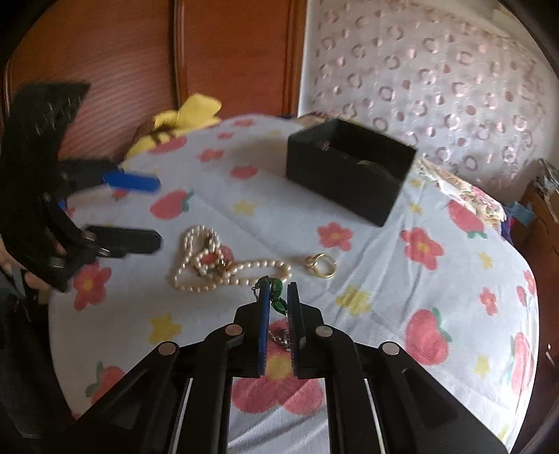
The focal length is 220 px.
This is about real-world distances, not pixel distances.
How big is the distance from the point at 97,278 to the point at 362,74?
2.211 metres

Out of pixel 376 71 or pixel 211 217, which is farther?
pixel 376 71

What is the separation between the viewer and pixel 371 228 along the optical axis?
0.203 metres

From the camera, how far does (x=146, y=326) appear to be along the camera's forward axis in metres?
0.125

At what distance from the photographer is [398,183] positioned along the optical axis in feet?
0.536

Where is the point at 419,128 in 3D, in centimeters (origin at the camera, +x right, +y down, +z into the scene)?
(125.2, -94.7, 143.3)

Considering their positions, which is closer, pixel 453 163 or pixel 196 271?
pixel 196 271

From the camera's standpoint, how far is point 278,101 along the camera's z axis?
3.713ft

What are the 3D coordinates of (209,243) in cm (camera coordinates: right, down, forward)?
(-5.8, 0.7, 17.6)

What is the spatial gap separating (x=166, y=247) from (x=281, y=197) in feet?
0.417

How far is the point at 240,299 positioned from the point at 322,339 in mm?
87

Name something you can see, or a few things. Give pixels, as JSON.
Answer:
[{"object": "wooden headboard", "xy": [210, 52]}]

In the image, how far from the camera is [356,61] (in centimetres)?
139.9

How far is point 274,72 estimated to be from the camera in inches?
37.67

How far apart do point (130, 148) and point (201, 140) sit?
374mm

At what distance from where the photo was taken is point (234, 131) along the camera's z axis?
368mm

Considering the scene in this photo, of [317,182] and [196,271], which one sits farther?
[317,182]

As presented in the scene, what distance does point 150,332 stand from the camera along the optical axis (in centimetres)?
12.3
